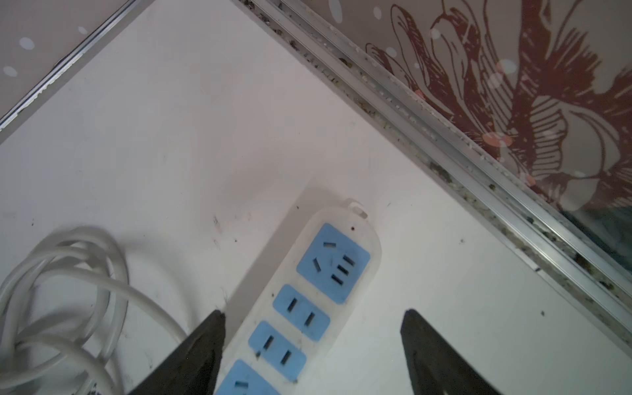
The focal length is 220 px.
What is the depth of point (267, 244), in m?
0.167
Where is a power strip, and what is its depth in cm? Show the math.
Pixel: (295, 321)
Opposite edges: (266, 286), (339, 333)
Span in pixels = sqrt((339 - 266)^2 + (333 - 286)^2) = 87 px
Actual span ≈ 5.0 cm
Distance from the camera = focal length * actual span / span in pixels = 220 * 5.0 / 87 = 12.6 cm
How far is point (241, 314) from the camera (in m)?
0.161
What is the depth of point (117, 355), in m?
0.162
